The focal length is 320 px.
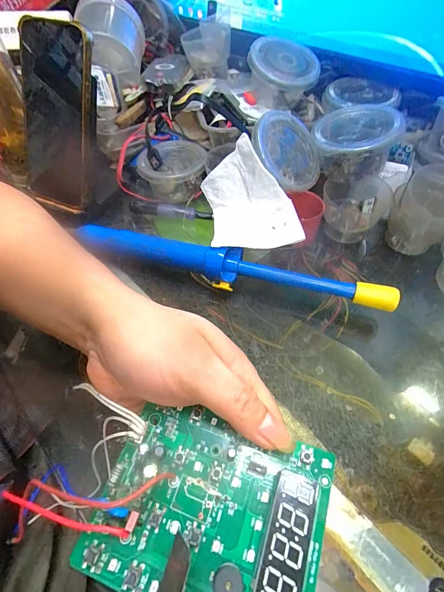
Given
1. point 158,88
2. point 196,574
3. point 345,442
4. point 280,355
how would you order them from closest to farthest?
point 196,574
point 345,442
point 280,355
point 158,88

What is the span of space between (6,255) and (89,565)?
0.708 ft

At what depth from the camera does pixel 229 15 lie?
0.404m

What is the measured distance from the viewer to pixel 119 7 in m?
0.395

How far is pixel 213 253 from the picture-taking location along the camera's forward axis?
0.286 metres

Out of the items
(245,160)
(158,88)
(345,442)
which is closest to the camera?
(345,442)

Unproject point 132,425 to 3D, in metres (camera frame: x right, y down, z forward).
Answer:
(-0.050, 0.072, 0.176)

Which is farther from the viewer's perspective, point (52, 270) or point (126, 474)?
point (52, 270)

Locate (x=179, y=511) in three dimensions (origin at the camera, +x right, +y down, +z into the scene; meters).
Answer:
(-0.022, 0.110, 0.162)

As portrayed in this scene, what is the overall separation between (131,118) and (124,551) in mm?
412

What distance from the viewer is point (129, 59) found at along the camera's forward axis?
0.411m

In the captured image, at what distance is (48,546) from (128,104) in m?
0.524

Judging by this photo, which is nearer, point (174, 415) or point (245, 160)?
point (174, 415)

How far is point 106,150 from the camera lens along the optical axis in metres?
0.403

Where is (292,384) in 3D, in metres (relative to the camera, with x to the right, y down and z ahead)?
(0.055, 0.068, 0.245)

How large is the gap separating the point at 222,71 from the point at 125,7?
14.0cm

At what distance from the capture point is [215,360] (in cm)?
17.6

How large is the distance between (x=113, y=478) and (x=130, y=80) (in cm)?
46.5

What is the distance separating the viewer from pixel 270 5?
0.385 metres

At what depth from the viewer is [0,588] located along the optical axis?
1.041ft

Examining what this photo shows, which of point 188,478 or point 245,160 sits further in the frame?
point 245,160

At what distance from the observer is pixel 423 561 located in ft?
0.613

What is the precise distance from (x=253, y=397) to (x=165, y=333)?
60mm
